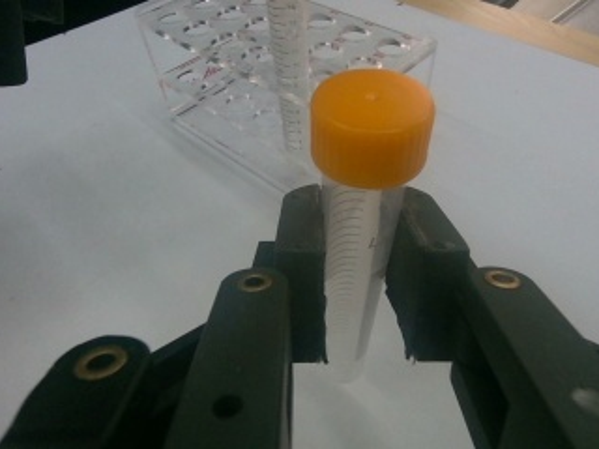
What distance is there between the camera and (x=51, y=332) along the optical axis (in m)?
0.193

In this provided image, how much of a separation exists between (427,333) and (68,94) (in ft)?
1.104

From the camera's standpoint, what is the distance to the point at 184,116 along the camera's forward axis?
0.959 ft

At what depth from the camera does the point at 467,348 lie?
0.238 ft

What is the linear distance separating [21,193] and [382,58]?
22.4 cm

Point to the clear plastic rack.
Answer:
(238,64)

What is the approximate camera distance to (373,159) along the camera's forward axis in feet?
0.192

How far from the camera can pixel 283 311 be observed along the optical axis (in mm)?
64

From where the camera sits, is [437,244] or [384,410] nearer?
[437,244]

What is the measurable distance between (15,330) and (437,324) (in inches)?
7.84

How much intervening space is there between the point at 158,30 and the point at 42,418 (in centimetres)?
23.3

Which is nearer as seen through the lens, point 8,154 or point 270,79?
point 270,79

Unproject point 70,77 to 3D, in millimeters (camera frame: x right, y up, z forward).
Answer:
(-183, 118, 336)

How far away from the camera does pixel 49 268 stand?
217 mm

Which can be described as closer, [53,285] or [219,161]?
[53,285]

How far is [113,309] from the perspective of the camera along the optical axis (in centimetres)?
19.9

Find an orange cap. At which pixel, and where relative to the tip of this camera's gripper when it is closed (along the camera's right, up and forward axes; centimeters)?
(369, 128), offset (-0.6, 2.2, -5.6)

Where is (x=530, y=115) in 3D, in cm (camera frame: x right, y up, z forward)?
(16.1, 7.6, 27.1)

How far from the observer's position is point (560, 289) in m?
0.187
